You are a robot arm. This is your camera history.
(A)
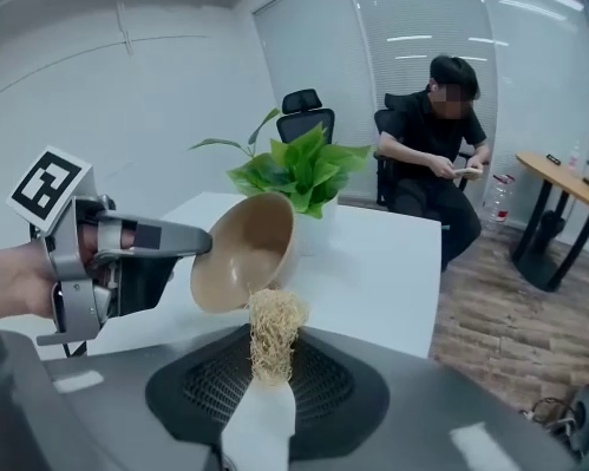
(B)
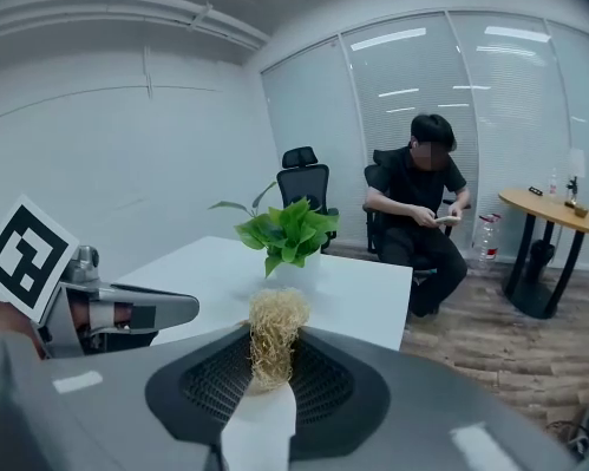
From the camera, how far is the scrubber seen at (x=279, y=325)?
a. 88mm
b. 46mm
a
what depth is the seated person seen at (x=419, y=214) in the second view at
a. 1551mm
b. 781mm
b
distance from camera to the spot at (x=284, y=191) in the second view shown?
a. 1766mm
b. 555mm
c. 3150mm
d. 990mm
a
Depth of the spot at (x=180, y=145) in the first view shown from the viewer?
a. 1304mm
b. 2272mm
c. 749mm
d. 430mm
a
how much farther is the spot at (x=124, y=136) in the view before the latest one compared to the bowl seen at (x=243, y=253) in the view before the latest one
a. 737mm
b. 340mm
a
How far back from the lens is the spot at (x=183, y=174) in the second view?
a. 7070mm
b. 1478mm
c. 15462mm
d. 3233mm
b
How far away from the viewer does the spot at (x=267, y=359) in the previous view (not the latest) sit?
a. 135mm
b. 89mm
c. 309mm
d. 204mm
b
